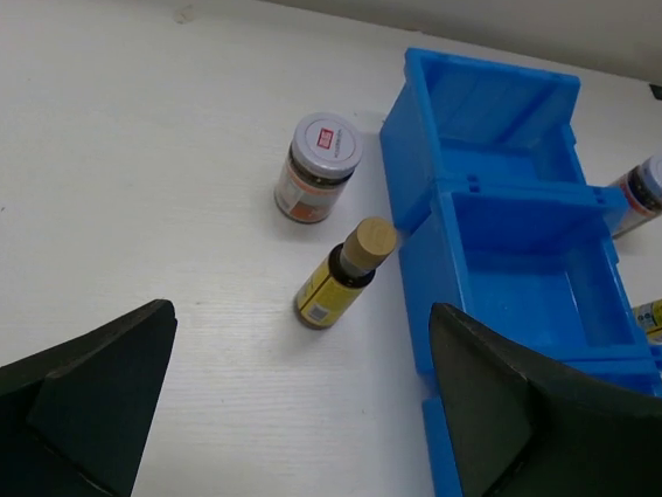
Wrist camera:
Seen from the camera, the point at (288, 342) lies at a depth of 16.0 inches.
The real-world distance between the point at (129, 464) and the point at (496, 59) is approximately 27.9 inches.
Relative to the camera, the point at (266, 421) sits at a depth of 14.7 inches.
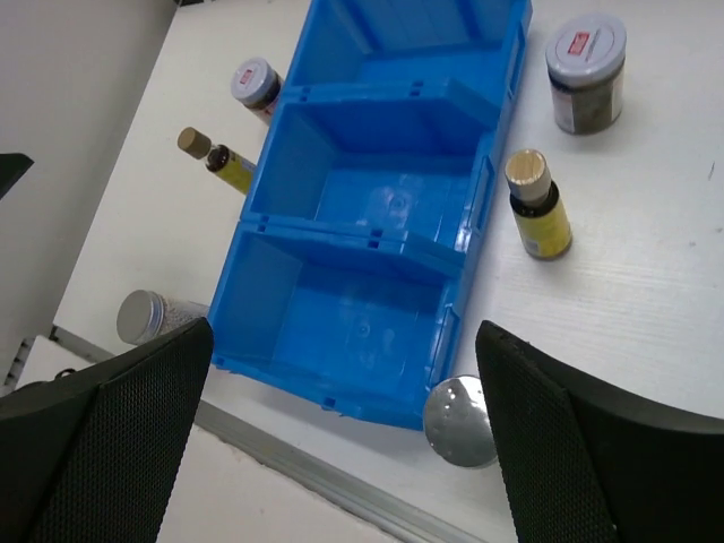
Seen from the camera, the point at (377, 57) lies at a depth of 23.5 inches.
The real-world distance between the point at (377, 57) and the point at (535, 391) is approximately 23.4 inches.
Relative to the camera, the point at (670, 232) sits at a depth of 15.2 inches.
